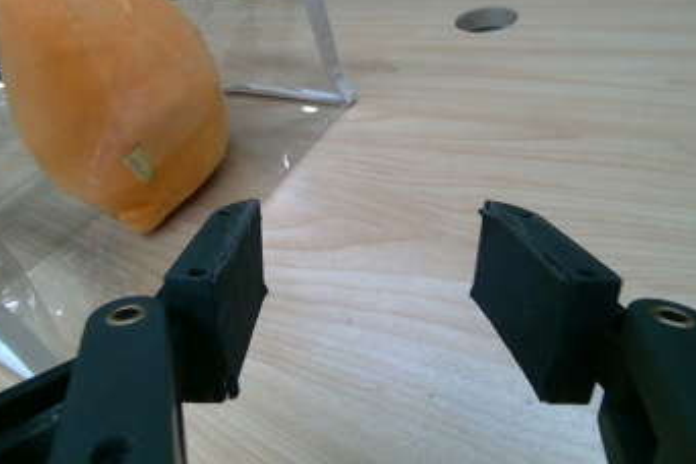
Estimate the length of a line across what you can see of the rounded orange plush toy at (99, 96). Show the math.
Actual size ~ 10.4 cm
Endpoints: (12, 115), (217, 72)
Size in the image = sqrt((217 - 12)**2 + (115 - 72)**2) = 209 px
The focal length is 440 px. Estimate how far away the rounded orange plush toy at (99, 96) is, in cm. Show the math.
Distance from the camera = focal length * actual size / size in the image = 440 * 10.4 / 209 = 21.9 cm
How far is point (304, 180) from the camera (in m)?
0.267
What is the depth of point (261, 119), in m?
0.327
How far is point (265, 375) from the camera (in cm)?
18.1
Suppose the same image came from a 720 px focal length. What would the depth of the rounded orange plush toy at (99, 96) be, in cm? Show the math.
Distance from the camera = focal length * actual size / size in the image = 720 * 10.4 / 209 = 35.8 cm
